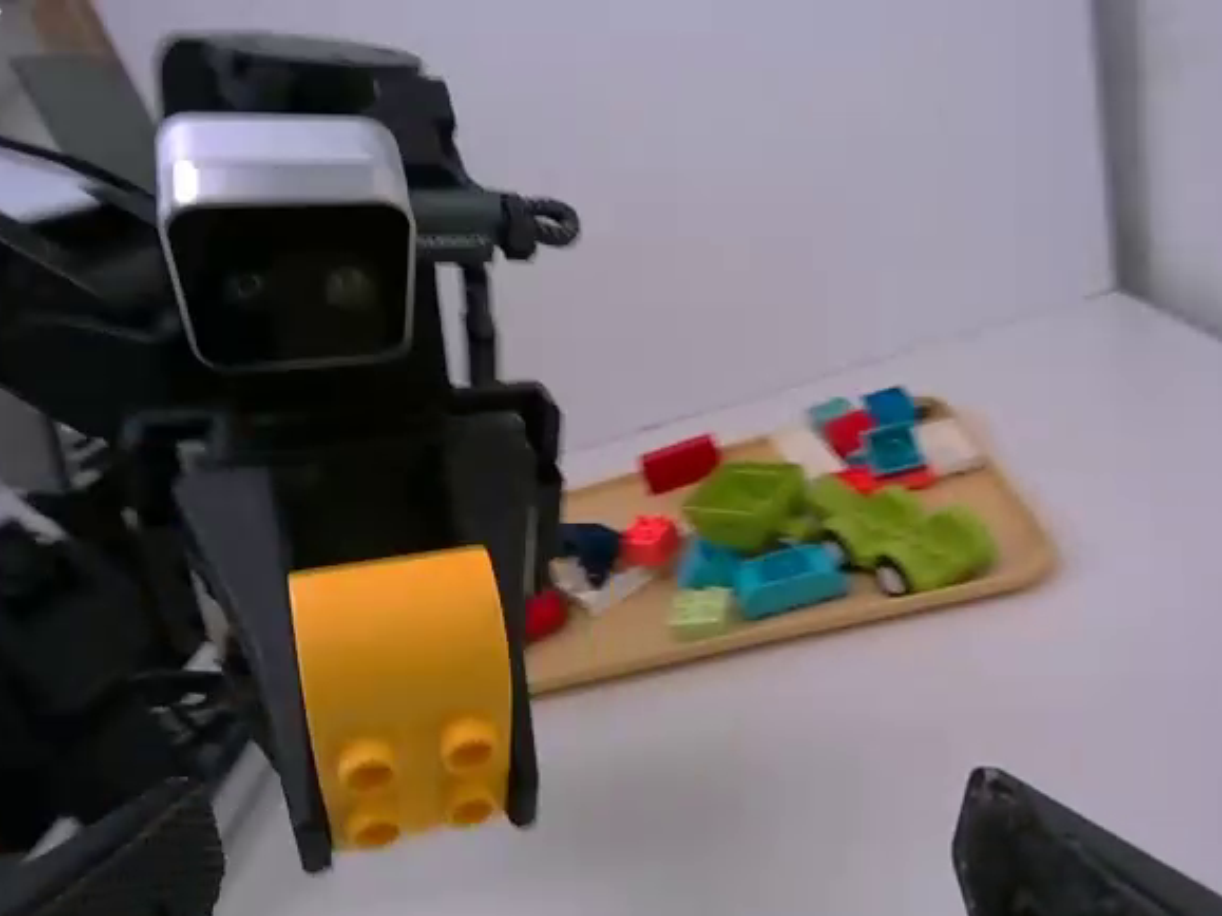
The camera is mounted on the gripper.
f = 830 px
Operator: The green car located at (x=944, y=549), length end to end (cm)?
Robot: 6.5cm
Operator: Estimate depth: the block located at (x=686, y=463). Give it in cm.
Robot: 67.8cm
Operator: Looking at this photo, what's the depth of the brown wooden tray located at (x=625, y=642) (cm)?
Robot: 52.0cm
